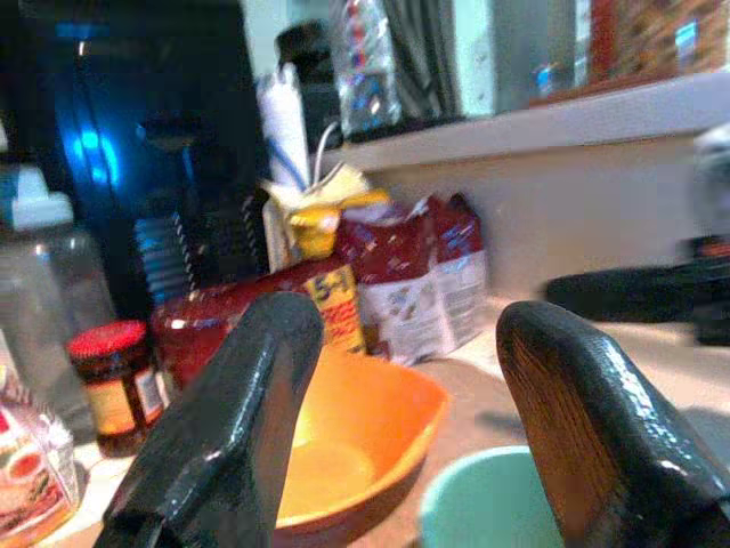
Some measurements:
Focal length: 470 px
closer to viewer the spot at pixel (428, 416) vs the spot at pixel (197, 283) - The spot at pixel (428, 416).
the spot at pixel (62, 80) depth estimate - 47.4 cm.
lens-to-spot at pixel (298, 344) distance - 8.4 cm.
